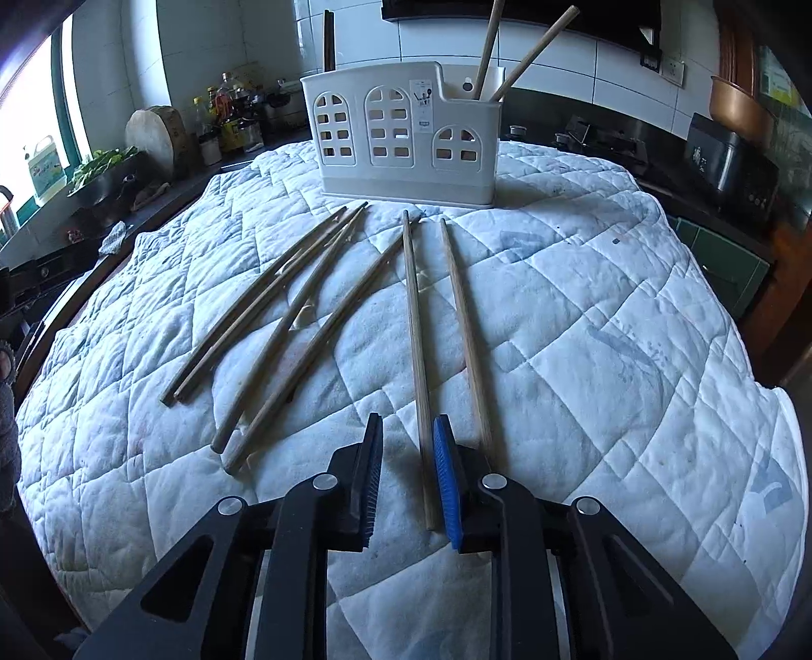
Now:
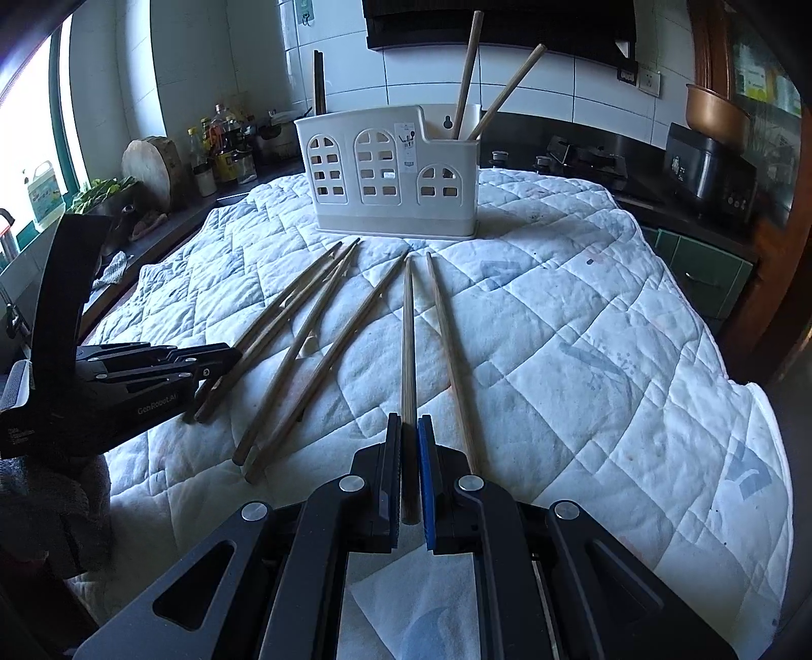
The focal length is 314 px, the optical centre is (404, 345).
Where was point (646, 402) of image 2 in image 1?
[677, 399]
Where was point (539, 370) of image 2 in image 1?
[566, 355]
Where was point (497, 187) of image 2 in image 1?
[516, 159]
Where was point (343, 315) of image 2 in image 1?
[345, 282]
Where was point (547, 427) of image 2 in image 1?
[574, 423]
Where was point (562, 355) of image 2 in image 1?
[590, 339]
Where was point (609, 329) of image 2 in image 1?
[638, 314]
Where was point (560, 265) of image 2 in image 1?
[584, 242]
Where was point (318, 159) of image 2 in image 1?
[326, 118]
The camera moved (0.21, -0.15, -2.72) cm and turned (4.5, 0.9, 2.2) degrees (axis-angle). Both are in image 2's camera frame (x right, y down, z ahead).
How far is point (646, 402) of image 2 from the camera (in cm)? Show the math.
Match in image 1: (677, 399)
Lens distortion: too large to triangulate
Depth ≈ 15.6 cm
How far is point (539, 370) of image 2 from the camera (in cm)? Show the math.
Match in image 1: (566, 355)
Lens distortion: too large to triangulate
Depth ≈ 18.6 cm
